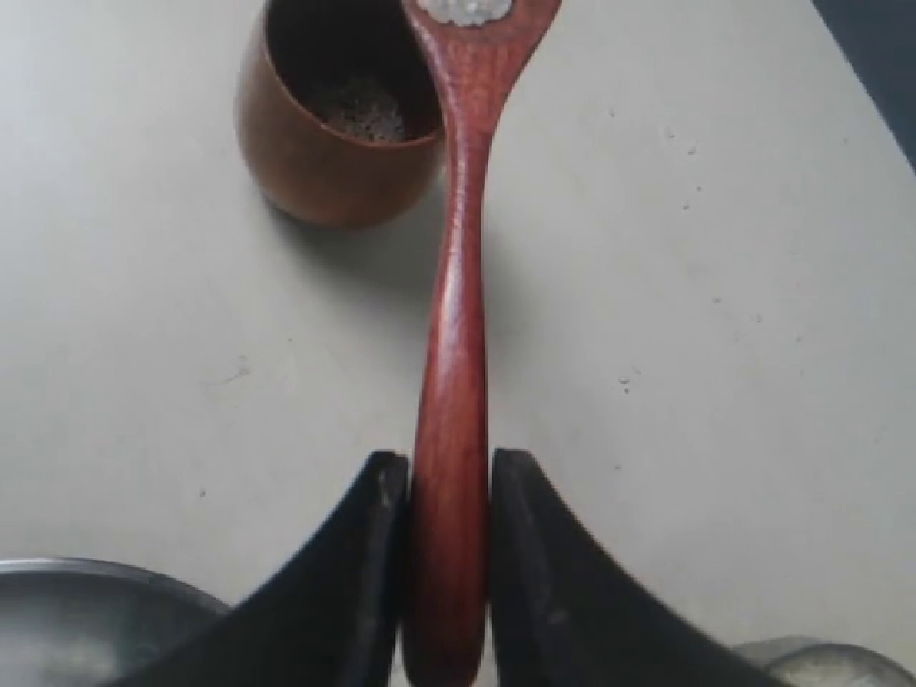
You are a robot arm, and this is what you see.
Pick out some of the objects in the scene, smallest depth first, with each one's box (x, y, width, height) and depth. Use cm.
- dark metal bowl: [0, 558, 226, 129], 20.7 cm
- brown cup: [236, 0, 208, 228], 21.7 cm

